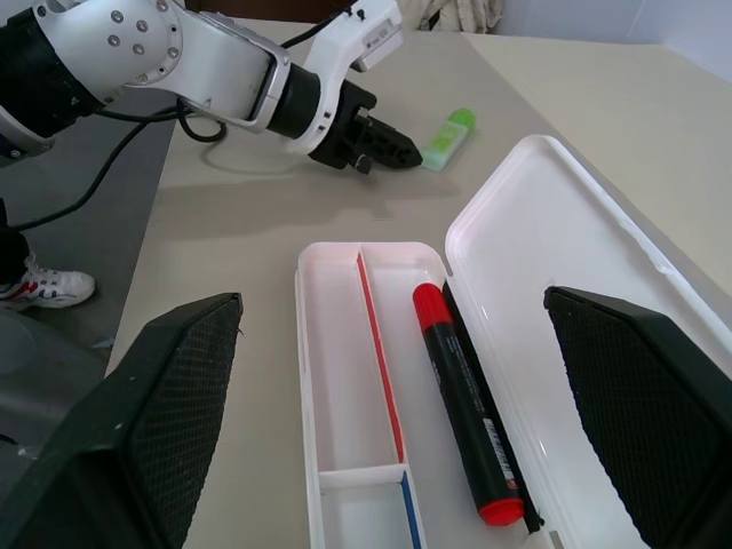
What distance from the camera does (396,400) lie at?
8.63 inches

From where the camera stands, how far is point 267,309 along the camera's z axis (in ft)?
0.838

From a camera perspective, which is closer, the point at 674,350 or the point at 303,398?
the point at 674,350

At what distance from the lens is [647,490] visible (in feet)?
0.224

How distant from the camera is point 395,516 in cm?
18.1

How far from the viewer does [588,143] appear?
1.463 ft

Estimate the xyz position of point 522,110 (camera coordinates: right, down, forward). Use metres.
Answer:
(0.174, -0.175, 0.484)

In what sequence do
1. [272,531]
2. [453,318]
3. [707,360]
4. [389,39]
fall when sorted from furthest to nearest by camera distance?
[389,39] → [453,318] → [272,531] → [707,360]

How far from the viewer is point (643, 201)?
0.383m

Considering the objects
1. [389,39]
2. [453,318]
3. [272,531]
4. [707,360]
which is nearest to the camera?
[707,360]

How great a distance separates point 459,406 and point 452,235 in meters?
0.103

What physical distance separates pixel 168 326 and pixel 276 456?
0.142 metres

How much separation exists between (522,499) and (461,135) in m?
0.327

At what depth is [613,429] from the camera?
3.03 inches

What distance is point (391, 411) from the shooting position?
0.675ft

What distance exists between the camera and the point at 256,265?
27.9cm

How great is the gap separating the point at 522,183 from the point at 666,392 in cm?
18.0

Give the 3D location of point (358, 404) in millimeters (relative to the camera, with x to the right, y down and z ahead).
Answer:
(-1, 63, 216)

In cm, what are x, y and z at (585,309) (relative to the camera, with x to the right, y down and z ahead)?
(4.4, 0.7, 8.7)

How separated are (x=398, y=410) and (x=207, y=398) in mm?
151

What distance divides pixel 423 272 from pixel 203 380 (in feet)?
0.702

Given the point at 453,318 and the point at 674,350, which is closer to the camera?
the point at 674,350

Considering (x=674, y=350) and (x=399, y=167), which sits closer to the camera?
(x=674, y=350)
